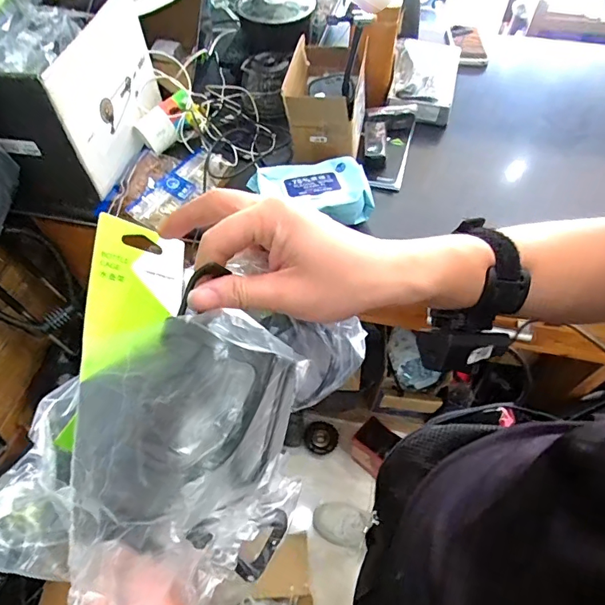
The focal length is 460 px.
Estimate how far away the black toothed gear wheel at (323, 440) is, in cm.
143.2
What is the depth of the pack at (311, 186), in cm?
76.8
